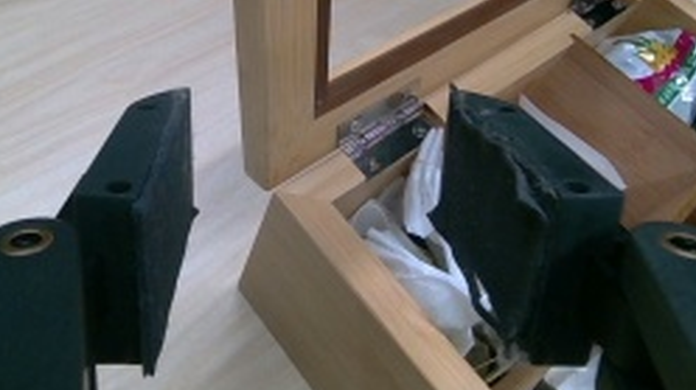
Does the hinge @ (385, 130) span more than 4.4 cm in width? no
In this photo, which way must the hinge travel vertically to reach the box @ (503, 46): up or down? up
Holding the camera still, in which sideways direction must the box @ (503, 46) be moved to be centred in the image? left
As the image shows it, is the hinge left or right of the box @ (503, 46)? left
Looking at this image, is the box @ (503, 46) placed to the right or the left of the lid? right
